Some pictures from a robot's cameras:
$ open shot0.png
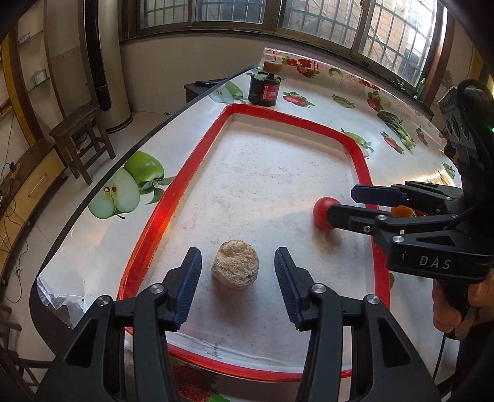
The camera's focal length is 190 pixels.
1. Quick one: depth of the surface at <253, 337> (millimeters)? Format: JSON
{"result_mm": 116}
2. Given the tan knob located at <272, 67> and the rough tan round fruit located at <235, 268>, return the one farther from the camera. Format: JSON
{"result": "tan knob"}
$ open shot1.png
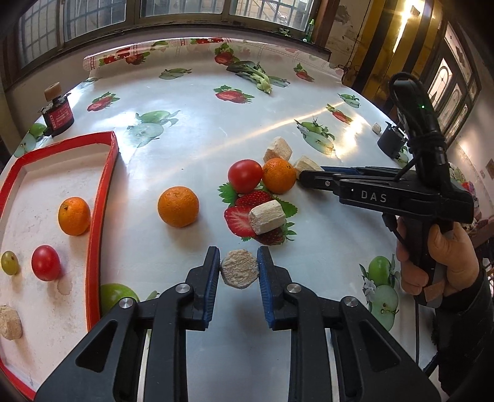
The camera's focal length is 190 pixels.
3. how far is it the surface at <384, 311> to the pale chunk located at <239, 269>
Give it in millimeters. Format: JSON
{"result_mm": 180}
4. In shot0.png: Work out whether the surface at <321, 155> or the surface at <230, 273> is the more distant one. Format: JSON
{"result": "surface at <321, 155>"}
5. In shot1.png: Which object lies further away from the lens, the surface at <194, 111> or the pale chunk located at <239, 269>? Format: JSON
{"result": "surface at <194, 111>"}
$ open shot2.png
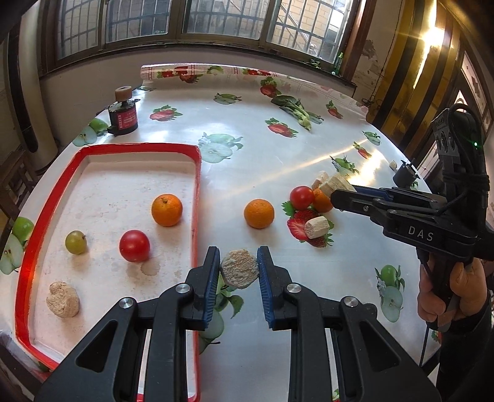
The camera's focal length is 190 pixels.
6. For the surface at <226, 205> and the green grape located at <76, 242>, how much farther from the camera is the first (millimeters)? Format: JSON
{"result_mm": 96}
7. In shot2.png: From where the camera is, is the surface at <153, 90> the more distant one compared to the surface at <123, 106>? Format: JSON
{"result": true}
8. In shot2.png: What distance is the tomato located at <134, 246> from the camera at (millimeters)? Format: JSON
{"result_mm": 156}
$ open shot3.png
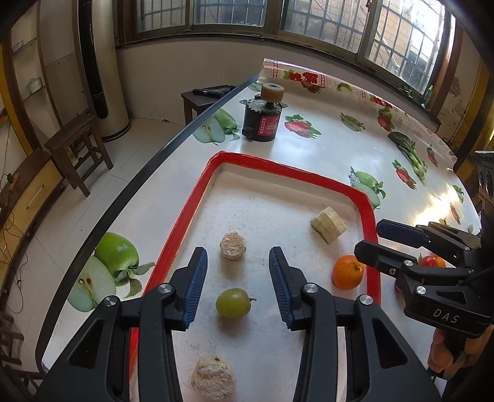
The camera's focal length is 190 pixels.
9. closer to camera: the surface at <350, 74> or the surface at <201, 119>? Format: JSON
{"result": "surface at <201, 119>"}
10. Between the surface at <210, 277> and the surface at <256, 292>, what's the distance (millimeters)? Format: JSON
{"result_mm": 45}
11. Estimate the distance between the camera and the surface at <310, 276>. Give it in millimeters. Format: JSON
{"result_mm": 171}
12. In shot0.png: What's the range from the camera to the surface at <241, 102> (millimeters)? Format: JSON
{"result_mm": 331}
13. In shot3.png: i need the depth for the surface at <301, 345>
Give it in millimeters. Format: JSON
{"result_mm": 129}
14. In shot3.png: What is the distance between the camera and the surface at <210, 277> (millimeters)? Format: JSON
{"result_mm": 165}
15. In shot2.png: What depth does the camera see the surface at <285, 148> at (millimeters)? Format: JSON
{"result_mm": 353}
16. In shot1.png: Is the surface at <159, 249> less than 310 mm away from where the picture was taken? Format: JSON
{"result": true}
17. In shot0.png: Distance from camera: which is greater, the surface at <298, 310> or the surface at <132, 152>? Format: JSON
{"result": "surface at <132, 152>"}
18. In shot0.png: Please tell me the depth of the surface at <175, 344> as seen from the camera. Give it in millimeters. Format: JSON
{"result_mm": 105}
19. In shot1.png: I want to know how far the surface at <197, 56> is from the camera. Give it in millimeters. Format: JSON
{"result_mm": 425}
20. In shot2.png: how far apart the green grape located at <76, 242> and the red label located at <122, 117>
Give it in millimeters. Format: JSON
{"result_mm": 250}
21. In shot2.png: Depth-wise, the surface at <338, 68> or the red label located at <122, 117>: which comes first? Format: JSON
{"result": "red label located at <122, 117>"}
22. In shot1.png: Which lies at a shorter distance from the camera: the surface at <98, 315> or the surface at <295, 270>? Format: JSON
{"result": "surface at <98, 315>"}
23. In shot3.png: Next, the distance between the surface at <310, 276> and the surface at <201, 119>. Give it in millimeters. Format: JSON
{"result_mm": 272}
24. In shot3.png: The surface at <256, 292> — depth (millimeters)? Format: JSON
{"result_mm": 159}
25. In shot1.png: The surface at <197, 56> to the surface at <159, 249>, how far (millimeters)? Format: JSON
{"result_mm": 541}
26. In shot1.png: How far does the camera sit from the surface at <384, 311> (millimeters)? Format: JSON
{"result_mm": 135}
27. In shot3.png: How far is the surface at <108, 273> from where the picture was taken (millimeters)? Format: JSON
{"result_mm": 141}
